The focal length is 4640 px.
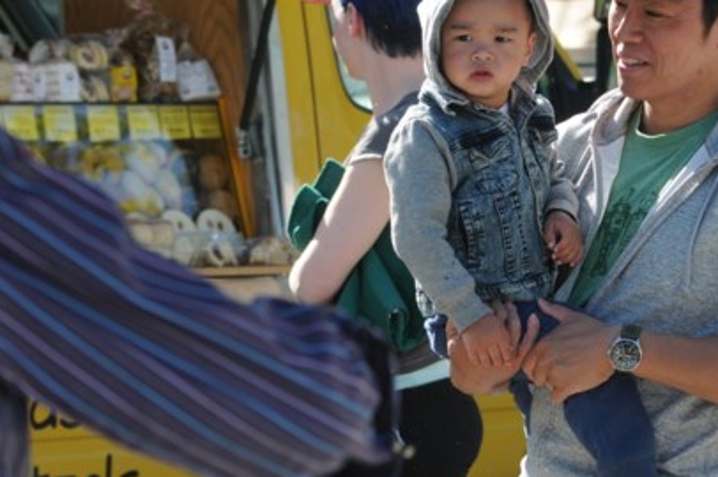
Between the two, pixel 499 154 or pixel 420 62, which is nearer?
pixel 499 154

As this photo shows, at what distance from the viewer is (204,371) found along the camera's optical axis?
3.83 m

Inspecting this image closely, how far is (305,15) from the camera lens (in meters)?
13.1

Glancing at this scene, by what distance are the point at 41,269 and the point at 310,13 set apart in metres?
9.36

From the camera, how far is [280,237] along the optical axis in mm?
12819

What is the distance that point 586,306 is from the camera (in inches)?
289

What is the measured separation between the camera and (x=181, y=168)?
43.1 feet

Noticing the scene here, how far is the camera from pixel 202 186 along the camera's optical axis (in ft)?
43.3

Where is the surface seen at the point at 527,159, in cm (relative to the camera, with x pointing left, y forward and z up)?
(-28, 777, 13)

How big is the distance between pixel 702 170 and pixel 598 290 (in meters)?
0.33

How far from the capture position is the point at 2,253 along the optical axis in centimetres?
375

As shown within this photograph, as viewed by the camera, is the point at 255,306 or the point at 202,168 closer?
the point at 255,306

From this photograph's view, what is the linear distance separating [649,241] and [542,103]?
3.35 ft

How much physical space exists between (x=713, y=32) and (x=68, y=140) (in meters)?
5.67

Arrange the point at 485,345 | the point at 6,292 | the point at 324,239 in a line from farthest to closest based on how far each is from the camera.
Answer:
the point at 324,239
the point at 485,345
the point at 6,292

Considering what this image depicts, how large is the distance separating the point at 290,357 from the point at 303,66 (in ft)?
30.0

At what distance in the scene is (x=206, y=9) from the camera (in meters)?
13.6

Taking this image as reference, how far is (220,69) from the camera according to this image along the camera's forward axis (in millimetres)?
13425

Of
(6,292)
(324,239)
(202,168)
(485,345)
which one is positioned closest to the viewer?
(6,292)

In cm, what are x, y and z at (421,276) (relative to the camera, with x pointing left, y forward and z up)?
(-10, 751, -6)

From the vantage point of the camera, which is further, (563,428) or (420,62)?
(420,62)

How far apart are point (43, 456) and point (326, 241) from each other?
2.43 metres

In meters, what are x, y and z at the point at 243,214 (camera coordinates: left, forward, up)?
(0.33, 13.08, 0.07)
